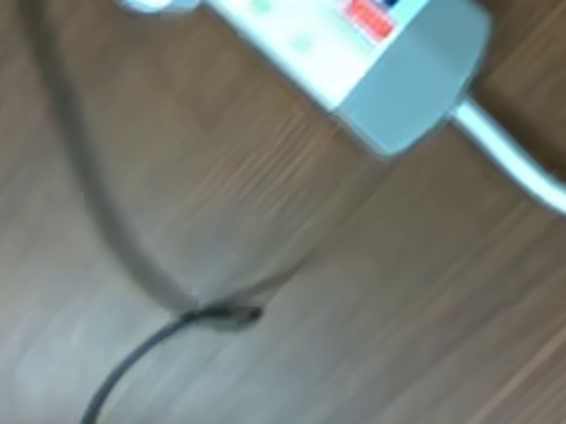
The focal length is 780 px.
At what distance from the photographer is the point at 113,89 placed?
1.188 feet

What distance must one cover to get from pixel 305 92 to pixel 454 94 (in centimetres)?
7.1

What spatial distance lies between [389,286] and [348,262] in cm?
2.0

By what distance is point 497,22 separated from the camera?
29.8 centimetres

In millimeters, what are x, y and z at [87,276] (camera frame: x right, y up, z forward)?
(-94, -30, 386)

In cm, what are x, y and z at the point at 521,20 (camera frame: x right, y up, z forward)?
(9.3, 7.5, 29.5)

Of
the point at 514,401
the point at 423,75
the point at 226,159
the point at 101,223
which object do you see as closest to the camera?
the point at 423,75

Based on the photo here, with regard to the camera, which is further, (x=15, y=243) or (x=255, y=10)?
(x=15, y=243)

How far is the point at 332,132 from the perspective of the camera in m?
0.330

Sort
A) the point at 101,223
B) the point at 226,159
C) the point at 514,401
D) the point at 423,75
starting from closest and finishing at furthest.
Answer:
the point at 423,75, the point at 514,401, the point at 226,159, the point at 101,223

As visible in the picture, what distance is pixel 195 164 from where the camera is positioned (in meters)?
0.355

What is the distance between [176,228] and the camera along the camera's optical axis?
36.4 centimetres

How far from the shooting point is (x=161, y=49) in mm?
349

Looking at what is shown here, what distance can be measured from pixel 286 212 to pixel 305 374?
74 mm

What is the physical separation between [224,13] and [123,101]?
65mm

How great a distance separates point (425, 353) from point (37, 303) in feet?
0.636

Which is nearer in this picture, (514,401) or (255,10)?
(255,10)

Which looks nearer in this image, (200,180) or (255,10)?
(255,10)

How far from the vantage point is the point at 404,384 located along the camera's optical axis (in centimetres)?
34.1

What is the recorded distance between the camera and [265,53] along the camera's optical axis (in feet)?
1.094

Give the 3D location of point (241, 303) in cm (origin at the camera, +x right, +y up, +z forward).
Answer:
(-1.9, -4.0, 36.0)

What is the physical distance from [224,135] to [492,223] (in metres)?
0.122

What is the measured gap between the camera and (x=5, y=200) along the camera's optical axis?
394mm
